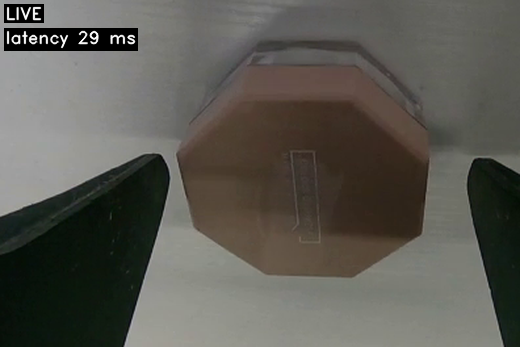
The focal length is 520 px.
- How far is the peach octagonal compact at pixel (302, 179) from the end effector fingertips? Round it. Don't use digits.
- Two centimetres
